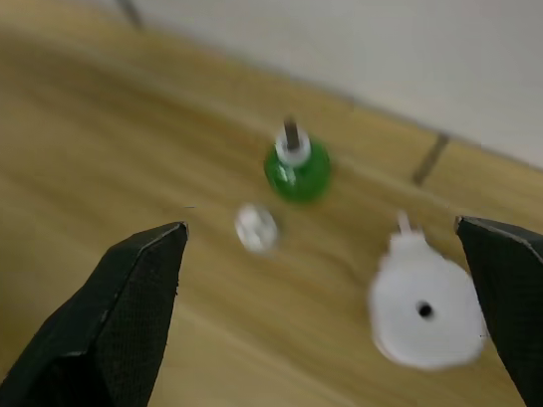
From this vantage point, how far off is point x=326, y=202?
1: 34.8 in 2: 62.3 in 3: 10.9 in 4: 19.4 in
3: 10.9 in
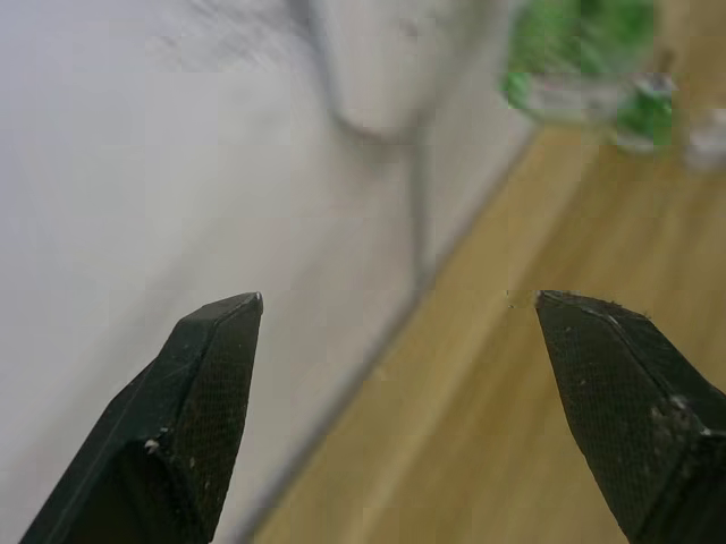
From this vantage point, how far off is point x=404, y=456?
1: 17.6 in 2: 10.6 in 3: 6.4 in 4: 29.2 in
2: 10.6 in
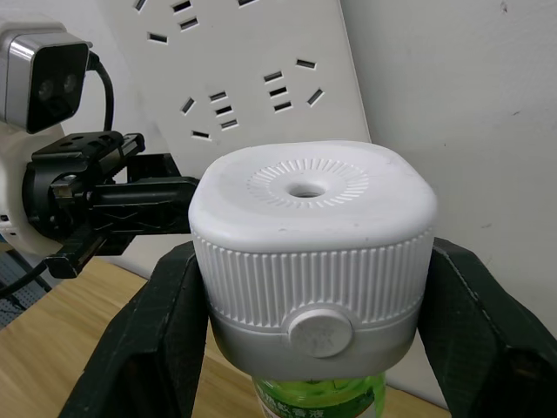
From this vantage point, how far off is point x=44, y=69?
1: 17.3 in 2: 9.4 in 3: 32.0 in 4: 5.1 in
4: 5.1 in
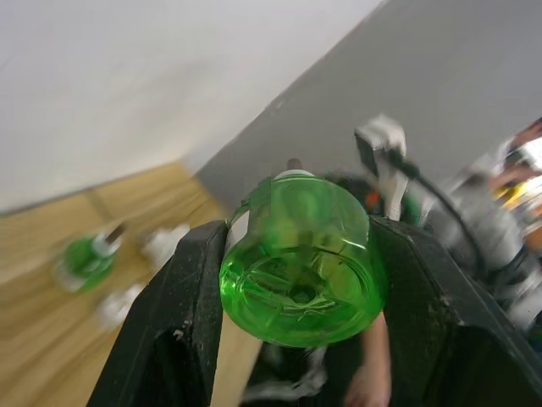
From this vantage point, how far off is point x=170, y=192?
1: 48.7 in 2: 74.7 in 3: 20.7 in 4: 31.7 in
3: 20.7 in
